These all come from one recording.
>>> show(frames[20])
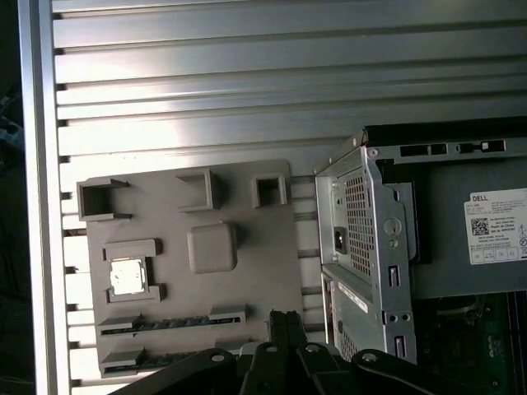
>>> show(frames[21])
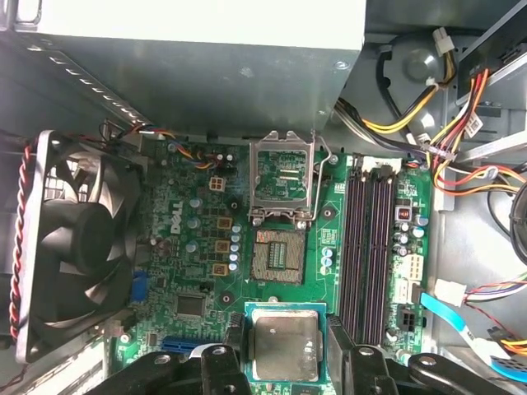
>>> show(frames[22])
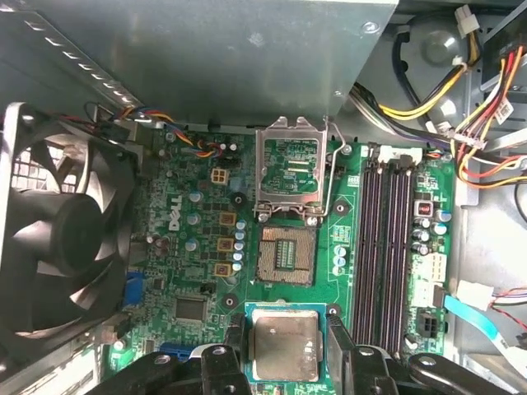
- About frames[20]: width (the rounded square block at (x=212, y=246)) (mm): 30
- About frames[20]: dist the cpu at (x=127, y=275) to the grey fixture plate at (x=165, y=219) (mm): 67
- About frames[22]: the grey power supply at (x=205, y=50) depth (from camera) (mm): 140
